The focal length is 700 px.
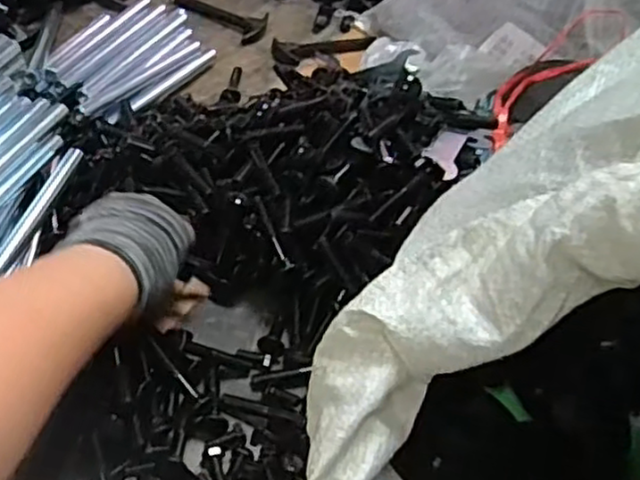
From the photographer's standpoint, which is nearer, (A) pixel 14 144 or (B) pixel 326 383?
(B) pixel 326 383

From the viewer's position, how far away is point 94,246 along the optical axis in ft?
1.217

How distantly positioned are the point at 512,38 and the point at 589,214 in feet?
1.395

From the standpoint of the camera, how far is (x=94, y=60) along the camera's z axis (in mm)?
643

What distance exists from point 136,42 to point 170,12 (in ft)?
0.231

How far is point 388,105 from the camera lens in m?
0.522

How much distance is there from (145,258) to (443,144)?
24.9 cm

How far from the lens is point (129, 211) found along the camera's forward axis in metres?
0.421

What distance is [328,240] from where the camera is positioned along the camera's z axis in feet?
1.615

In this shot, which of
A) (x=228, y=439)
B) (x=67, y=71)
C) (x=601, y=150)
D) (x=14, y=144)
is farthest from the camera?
(x=67, y=71)

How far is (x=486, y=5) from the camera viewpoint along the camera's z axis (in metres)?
0.695

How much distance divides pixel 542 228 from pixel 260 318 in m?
0.251

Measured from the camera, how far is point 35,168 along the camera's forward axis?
50.2 centimetres

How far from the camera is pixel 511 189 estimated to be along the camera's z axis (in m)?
0.378

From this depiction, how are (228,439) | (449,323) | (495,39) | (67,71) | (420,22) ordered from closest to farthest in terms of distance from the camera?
(449,323)
(228,439)
(67,71)
(495,39)
(420,22)

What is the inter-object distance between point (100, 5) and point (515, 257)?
632 mm

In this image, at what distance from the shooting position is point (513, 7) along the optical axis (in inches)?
26.07

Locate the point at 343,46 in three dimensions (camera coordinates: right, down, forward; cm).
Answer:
(2.3, -21.9, 81.8)

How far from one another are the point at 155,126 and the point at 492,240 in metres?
0.333

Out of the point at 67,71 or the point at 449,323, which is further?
the point at 67,71

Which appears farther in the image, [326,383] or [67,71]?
[67,71]

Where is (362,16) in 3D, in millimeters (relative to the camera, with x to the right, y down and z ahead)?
(45, -259, 836)

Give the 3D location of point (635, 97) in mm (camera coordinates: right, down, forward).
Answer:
(138, -65, 360)
